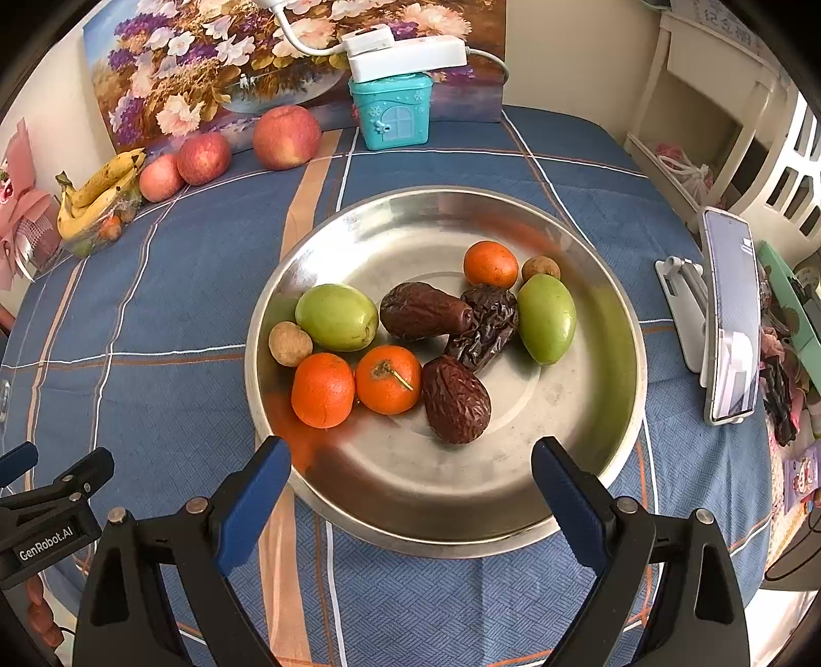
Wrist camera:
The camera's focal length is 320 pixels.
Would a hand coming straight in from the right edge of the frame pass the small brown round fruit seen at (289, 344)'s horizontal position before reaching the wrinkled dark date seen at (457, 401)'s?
no

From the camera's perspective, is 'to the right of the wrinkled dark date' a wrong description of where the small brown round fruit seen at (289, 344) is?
yes

